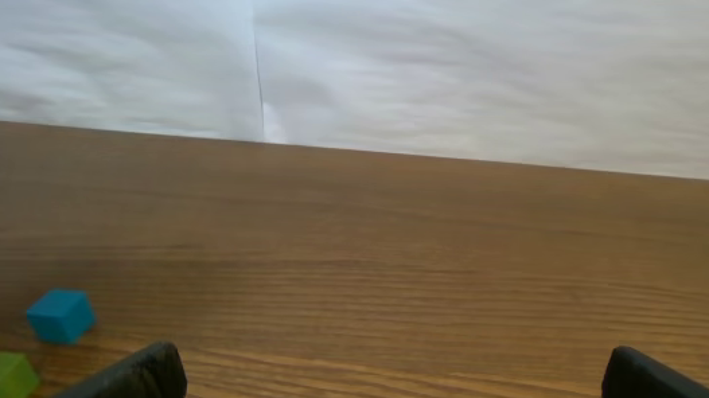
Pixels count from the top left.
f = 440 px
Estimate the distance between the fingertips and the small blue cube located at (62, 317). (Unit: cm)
31.0

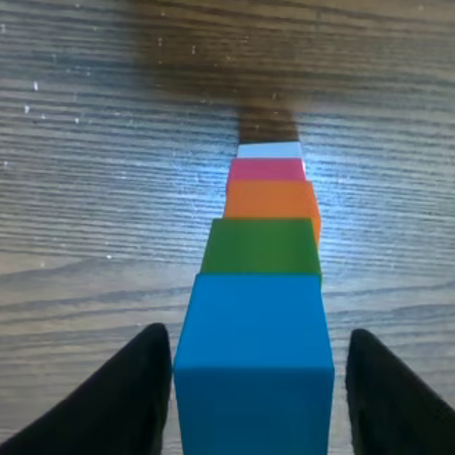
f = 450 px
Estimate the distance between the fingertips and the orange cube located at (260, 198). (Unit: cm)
4.1

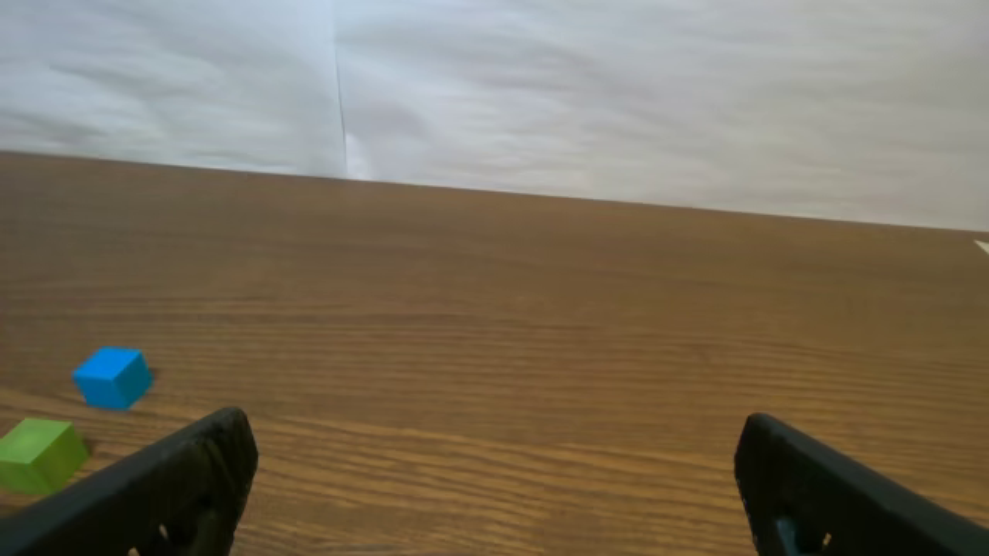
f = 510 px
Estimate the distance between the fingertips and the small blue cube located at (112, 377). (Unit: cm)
31.1

